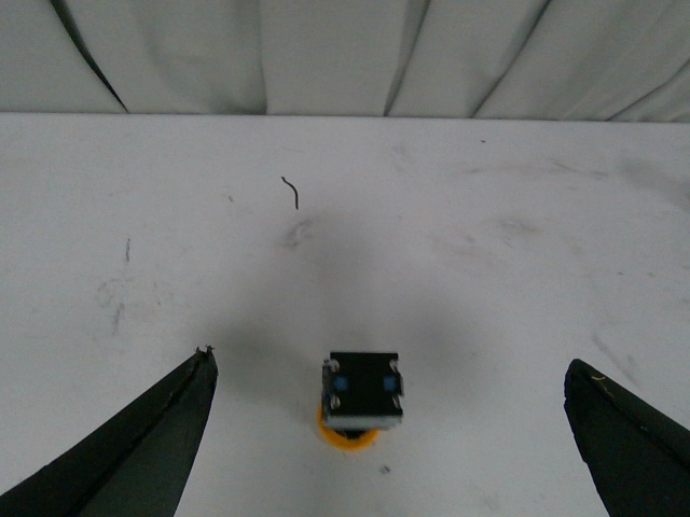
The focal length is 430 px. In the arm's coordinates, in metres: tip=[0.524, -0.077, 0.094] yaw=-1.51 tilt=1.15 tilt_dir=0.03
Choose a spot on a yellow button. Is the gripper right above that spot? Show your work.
Yellow button: pixel (363, 396)
Spot straight below the gripper: (330, 480)
Gap right in the picture: about 0.007 m
Gap up in the picture: about 0.021 m
Picture right, in the arm's axes = (cos(yaw), sin(yaw)) = (cos(-1.51), sin(-1.51)) = (0.061, -0.998)
Picture up, in the arm's axes = (-sin(yaw), cos(yaw)) = (0.998, 0.061)
Move = gap right * picture right + gap up * picture up = 0.007 * (0.061, -0.998) + 0.021 * (0.998, 0.061) = (0.021, -0.006) m
New position = tip + move = (0.524, -0.077) + (0.021, -0.006) = (0.545, -0.083) m
Distance to move = sqrt(0.021^2 + (-0.006)^2) = 0.022 m
Lined up (within 0.02 m)? 0.022 >= 0.02, so no
